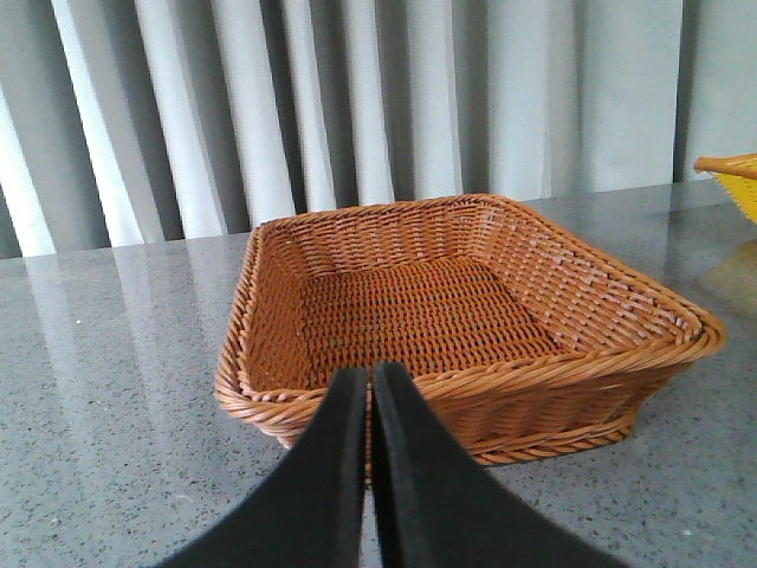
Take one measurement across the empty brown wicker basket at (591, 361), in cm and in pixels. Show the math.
Real size ≈ 25.3 cm
Opposite edges: (233, 307), (717, 349)
Apparent size = √((717 − 233)² + (349 − 307)²) = 486 px
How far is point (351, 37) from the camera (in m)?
0.69
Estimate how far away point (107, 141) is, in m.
0.70
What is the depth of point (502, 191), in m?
0.79
